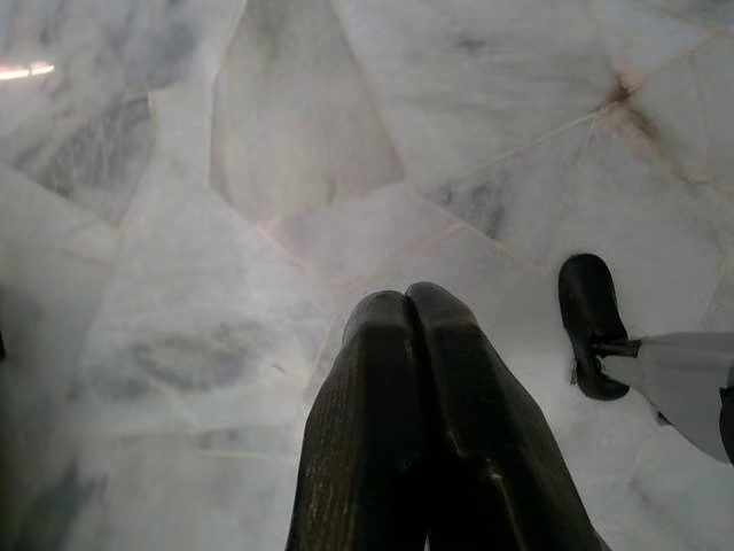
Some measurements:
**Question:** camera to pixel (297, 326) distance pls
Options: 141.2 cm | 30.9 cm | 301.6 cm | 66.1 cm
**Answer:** 66.1 cm

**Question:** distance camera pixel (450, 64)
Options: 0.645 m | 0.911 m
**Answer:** 0.645 m

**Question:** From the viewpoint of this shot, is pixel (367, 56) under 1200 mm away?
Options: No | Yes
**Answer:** Yes

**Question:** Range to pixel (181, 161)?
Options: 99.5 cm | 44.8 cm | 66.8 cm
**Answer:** 66.8 cm

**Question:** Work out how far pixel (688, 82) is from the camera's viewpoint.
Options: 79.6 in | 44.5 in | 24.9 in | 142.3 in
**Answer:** 24.9 in

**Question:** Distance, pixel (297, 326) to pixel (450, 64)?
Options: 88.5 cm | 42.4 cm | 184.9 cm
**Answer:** 42.4 cm

